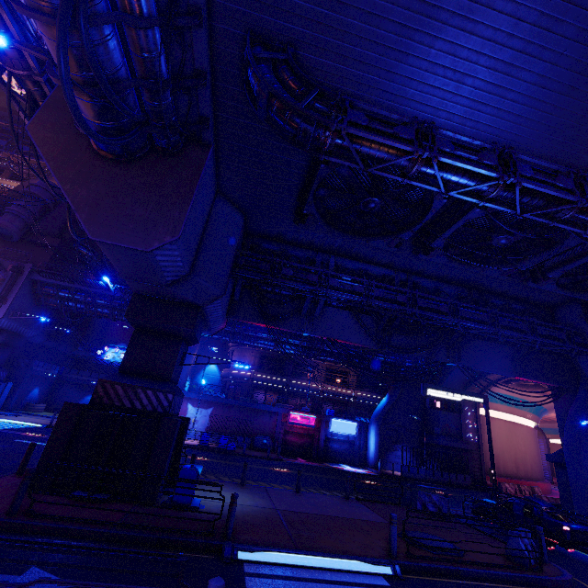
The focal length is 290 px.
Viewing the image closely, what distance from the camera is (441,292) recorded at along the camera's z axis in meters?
19.1

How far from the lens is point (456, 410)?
21000 mm

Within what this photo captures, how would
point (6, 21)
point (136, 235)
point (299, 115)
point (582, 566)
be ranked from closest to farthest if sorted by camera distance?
point (299, 115)
point (136, 235)
point (6, 21)
point (582, 566)

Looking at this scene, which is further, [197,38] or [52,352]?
[52,352]

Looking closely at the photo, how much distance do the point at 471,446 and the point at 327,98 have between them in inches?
1479

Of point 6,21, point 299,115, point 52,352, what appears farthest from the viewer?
point 52,352

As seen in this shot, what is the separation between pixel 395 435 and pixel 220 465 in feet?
75.2

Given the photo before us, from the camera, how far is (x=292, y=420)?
34500 mm

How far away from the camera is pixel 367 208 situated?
11.7m

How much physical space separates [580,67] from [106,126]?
13.3m

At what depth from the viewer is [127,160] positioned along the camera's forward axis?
1017 centimetres

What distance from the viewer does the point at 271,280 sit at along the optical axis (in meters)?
14.8

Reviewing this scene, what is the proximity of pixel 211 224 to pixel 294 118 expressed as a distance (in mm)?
7092

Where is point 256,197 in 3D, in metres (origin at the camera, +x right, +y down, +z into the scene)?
(-1.78, -4.59, 14.05)

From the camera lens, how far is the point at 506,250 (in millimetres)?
13211

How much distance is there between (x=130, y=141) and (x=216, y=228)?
4766 millimetres

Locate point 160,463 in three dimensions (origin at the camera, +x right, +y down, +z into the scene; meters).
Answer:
(-4.72, 5.99, 10.38)

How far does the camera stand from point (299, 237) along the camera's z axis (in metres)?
16.5

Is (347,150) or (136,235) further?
(136,235)

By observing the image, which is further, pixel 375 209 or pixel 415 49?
pixel 375 209

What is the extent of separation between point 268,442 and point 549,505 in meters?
24.5

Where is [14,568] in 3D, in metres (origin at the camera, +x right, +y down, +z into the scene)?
(-5.51, 5.40, 5.79)

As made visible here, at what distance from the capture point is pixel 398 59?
318 inches
